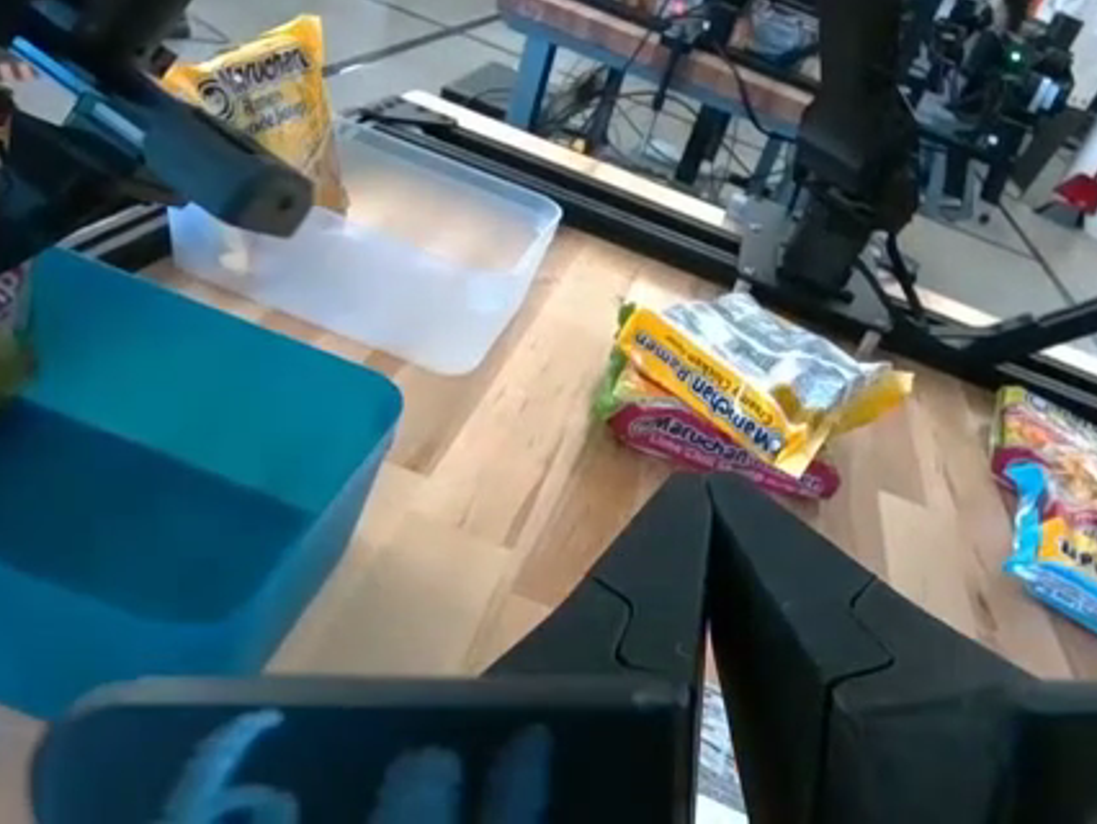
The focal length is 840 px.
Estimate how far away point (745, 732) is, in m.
0.08
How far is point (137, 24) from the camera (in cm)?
24.5
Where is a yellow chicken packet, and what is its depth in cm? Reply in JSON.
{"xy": [256, 86], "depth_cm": 42.0}
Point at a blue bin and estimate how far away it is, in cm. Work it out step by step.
Position in the image: (106, 549)
Endpoints: (6, 703), (170, 291)
Apparent size = √((170 − 6)² + (703 − 291)²) = 443 px
Real size ≈ 13.6 cm
Distance = focal length × real size ÷ apparent size = 840 × 13.6 ÷ 443 = 25.8 cm
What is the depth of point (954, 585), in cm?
42.5
